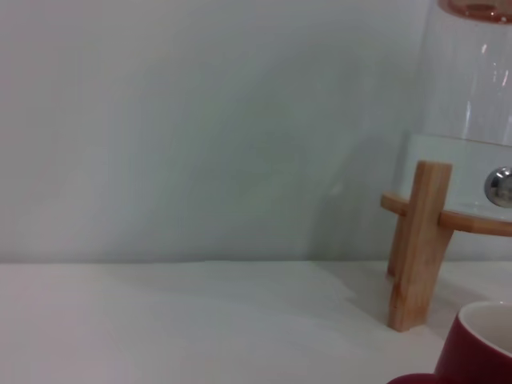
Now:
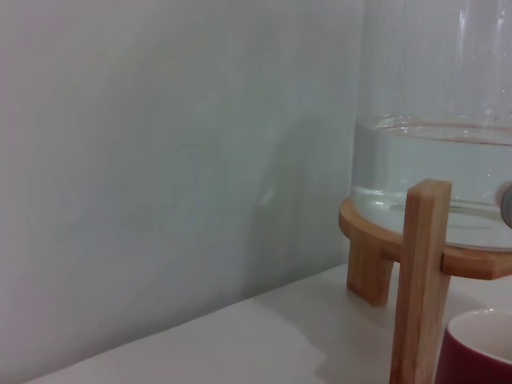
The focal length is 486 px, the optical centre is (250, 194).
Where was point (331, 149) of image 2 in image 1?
[392, 165]
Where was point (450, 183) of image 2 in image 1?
[450, 164]
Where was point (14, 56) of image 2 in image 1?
[195, 59]
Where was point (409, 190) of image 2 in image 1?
[418, 162]
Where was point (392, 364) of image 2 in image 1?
[395, 281]
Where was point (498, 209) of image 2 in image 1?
[484, 191]
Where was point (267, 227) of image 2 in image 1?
[332, 212]
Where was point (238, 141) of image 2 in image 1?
[320, 142]
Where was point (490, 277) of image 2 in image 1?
[470, 230]
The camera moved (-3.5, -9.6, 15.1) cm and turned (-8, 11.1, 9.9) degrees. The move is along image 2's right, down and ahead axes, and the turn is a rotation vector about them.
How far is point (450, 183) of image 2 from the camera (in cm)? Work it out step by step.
Same point in image 1: (450, 164)
Lens distortion: small
With the camera's turn undone = (450, 164) rotated by (8, -11.1, -9.9) degrees = (337, 74)
Disparity in x = 337 − 450 = -113 px
Pixels from centre = 337 − 250 = 87 px
Depth = (focal length × move right − pixels from centre × move ahead) / disparity = (486 × (-3.5) − 87 × 15.1) / (-113) = (-1701 − 1313.7) / (-113) = -3014.7 / (-113) = 26.7 cm
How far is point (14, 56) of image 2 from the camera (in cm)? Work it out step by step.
Same point in image 1: (195, 59)
Lens distortion: small
With the camera's turn undone = (195, 59) rotated by (8, -11.1, -9.9) degrees = (60, -5)
Disparity in y = -5 − 56 = -61 px
Pixels from centre = -5 − 194 = -199 px
Depth = (focal length × move down − pixels from centre × move ahead) / disparity = (486 × (-9.6) − (-199) × 15.1) / (-61) = (-4665.6 − (-3004.9)) / (-61) = -1660.7 / (-61) = 27.2 cm
